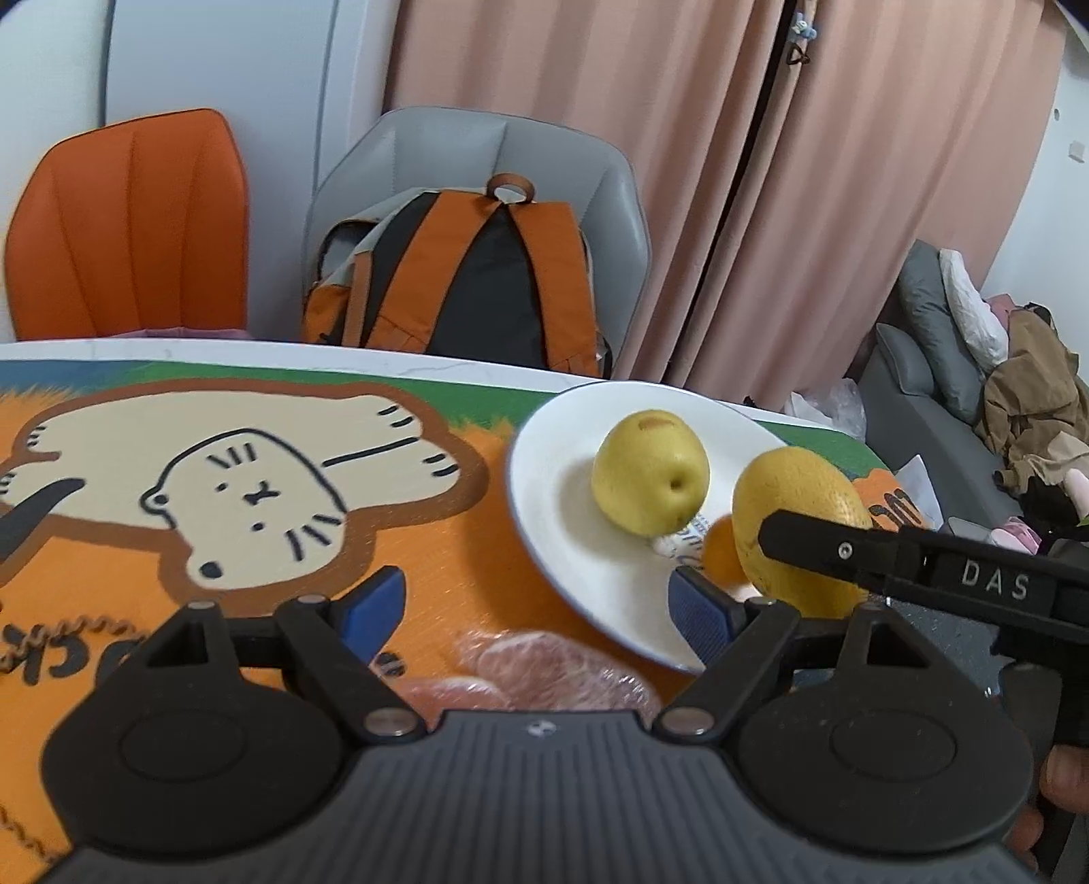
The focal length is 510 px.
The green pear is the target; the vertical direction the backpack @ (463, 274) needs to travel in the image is down.
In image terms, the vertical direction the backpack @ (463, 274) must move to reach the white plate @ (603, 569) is down.
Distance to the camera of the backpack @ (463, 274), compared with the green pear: farther.
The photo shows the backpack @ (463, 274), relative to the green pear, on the left.
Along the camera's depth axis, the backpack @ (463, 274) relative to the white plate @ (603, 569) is farther.
